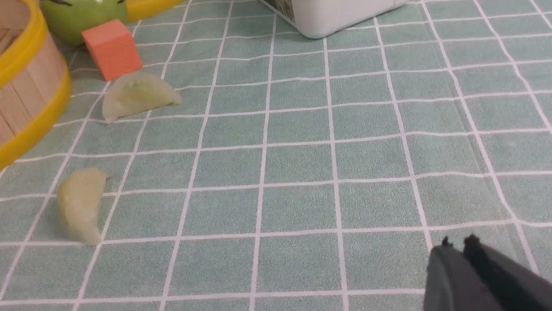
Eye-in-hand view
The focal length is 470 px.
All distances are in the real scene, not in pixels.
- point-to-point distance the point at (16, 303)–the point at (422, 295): 22.0 cm
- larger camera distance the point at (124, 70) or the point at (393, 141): The point at (124, 70)
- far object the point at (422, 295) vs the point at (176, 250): The point at (176, 250)
